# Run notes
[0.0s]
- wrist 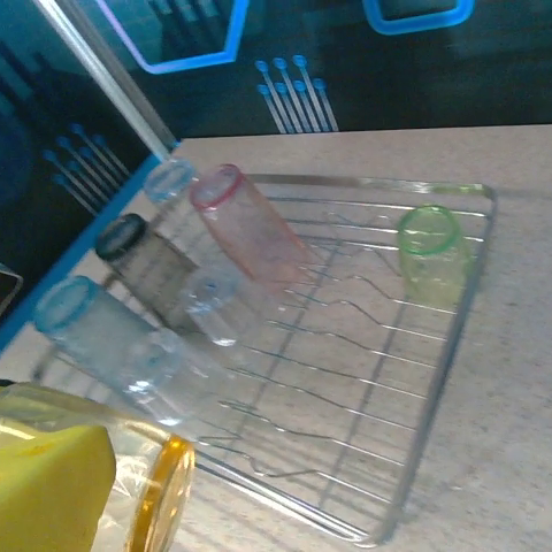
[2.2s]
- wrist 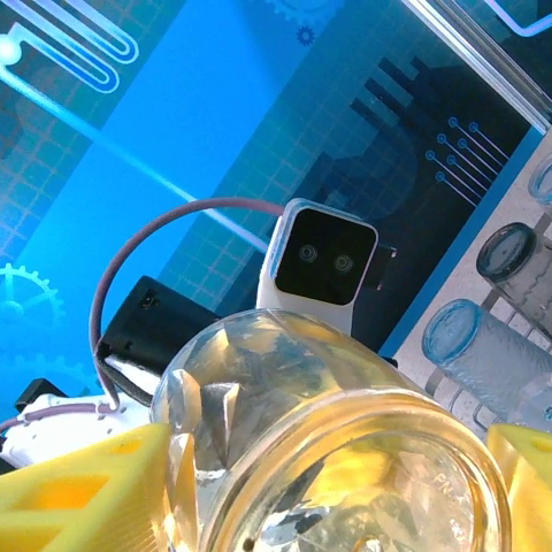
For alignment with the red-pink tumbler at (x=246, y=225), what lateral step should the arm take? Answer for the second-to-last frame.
8.8 centimetres left.

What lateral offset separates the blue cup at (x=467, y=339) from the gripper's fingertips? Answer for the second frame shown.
11.4 centimetres right.

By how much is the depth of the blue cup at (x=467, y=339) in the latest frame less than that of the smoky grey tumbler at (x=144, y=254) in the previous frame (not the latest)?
8.2 centimetres.

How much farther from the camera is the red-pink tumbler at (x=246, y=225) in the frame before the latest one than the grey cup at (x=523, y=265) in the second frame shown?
7.6 centimetres.

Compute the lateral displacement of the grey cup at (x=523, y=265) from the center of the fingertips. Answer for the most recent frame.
16.4 centimetres right.

